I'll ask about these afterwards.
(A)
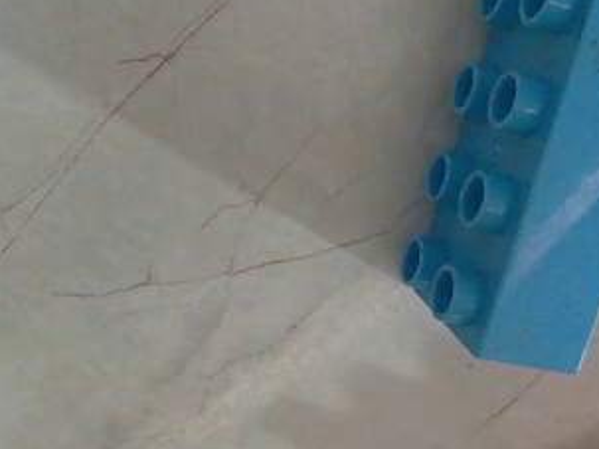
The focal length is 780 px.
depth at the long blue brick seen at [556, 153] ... 114 millimeters
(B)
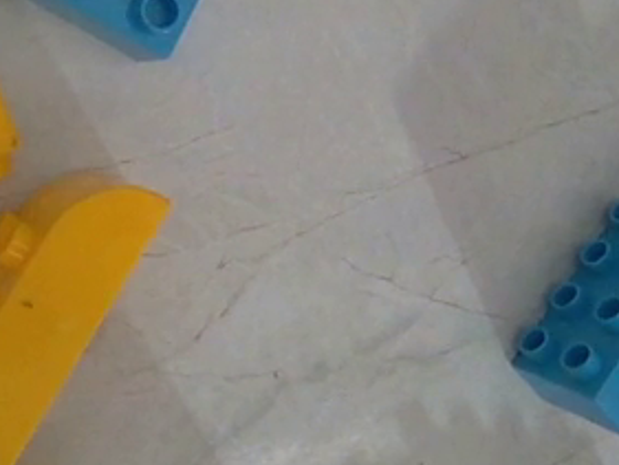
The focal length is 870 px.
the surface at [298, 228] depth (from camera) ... 224 millimeters
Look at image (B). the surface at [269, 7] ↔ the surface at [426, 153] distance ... 60 millimeters
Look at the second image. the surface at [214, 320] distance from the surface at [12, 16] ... 88 millimeters
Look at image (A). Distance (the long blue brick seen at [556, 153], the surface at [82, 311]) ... 85 millimeters
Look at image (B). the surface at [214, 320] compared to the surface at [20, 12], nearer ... The surface at [20, 12]
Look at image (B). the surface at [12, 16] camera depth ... 181 millimeters
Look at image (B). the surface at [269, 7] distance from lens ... 211 millimeters
